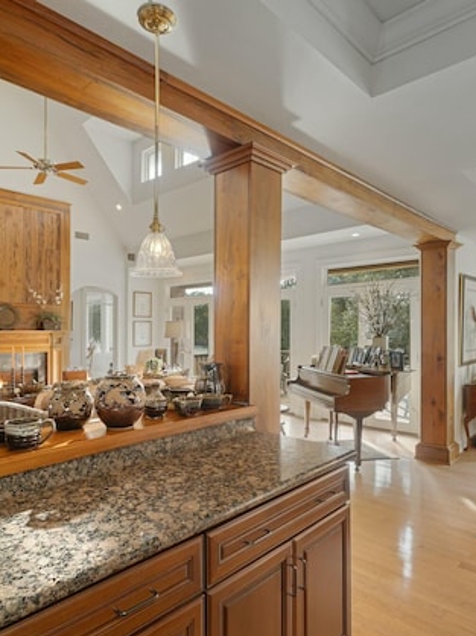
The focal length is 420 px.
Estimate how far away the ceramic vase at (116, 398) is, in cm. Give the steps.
Endpoints: (119, 374), (119, 429)
True span: about 21.7 cm
Span in pixels = 429 - 374 = 55 px
Depth = focal length * true span / span in pixels = 420 * 21.7 / 55 = 165.7 cm
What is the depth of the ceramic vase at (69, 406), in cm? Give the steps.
Endpoints: (69, 380), (69, 430)
True span: about 19.5 cm
Span in pixels = 430 - 380 = 50 px
Depth = focal length * true span / span in pixels = 420 * 19.5 / 50 = 163.8 cm
